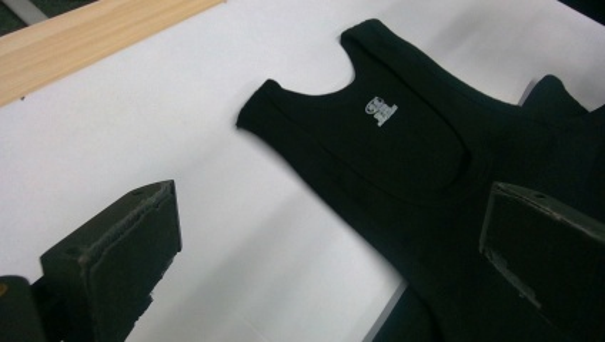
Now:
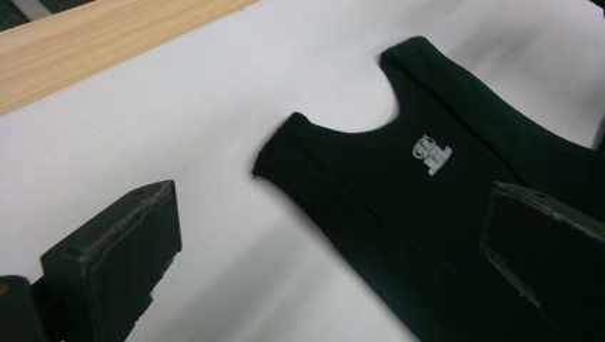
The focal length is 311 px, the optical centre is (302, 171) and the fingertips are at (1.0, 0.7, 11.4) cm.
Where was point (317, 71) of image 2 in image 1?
[288, 49]
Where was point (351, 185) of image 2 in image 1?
[314, 133]
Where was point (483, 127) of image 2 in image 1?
[424, 89]
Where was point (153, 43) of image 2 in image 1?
[152, 32]
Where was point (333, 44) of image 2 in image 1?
[302, 28]
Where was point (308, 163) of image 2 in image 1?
[280, 117]
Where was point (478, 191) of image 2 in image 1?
[419, 139]
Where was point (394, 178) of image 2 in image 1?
[349, 128]
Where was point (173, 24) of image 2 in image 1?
[168, 16]
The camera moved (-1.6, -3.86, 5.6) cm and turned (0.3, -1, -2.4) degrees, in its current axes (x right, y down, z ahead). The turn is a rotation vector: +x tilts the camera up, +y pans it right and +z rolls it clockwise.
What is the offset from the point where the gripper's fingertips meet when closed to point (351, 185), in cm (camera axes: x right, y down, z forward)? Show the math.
Same point in image 1: (314, 133)
Lens distortion: small
With the camera's turn undone = (314, 133) rotated by (-0.3, 1, 2.4) degrees = (321, 135)
Disparity in y = 135 - 185 = -50 px
Pixels from centre = 135 - 171 = -36 px
Depth = (focal length × move down - pixels from centre × move ahead) / disparity = (311 × (-3.86) - (-36) × 5.6) / (-50) = (-1200.46 - (-201.6)) / (-50) = -998.86 / (-50) = 20.0 cm
Right of the camera = (x - centre x) × depth / focal length = (351 - 302) × 20.0 / 311 = 3.2 cm
Down from the camera = (y - centre y) × depth / focal length = (185 - 171) × 20.0 / 311 = 0.9 cm
Offset = (right, down, depth) - fingertips = (3.2, 0.9, 20.0) - (1.0, 0.7, 11.4) = (2.2, 0.2, 8.6) cm
If I closed now, would that point be between the fingertips? no
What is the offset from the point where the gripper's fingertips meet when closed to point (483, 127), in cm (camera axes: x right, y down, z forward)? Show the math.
Same point in image 1: (424, 89)
Lens distortion: small
With the camera's turn undone = (424, 89) rotated by (-0.3, 1, 2.4) degrees = (433, 95)
Disparity in x = 433 - 483 = -50 px
Pixels from centre = 433 - 302 = 131 px
Depth = (focal length × move right - pixels from centre × move ahead) / disparity = (311 × (-1.6) - 131 × 5.6) / (-50) = (-497.6 - 733.6) / (-50) = -1231.2 / (-50) = 24.6 cm
Right of the camera = (x - centre x) × depth / focal length = (483 - 302) × 24.6 / 311 = 14.3 cm
Down from the camera = (y - centre y) × depth / focal length = (127 - 171) × 24.6 / 311 = -3.5 cm
Offset = (right, down, depth) - fingertips = (14.3, -3.5, 24.6) - (1.0, 0.7, 11.4) = (13.3, -4.2, 13.2) cm
If I closed now, would that point be between the fingertips? no
